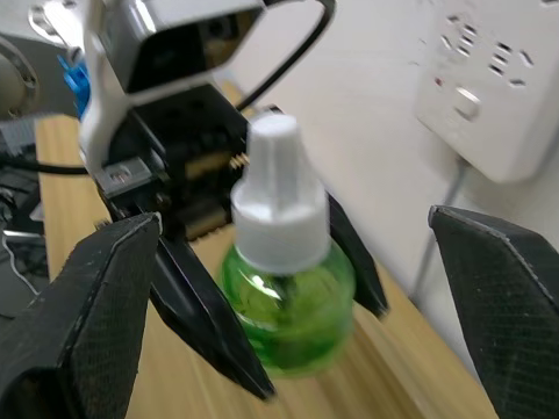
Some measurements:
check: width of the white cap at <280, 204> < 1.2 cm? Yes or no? No
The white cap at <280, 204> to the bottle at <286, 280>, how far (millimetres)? About 25 mm apart.
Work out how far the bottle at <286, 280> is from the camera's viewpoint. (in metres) 0.131 m.
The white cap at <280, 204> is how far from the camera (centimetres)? The depth is 12.1 cm.
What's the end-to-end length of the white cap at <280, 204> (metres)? That's around 0.046 m.
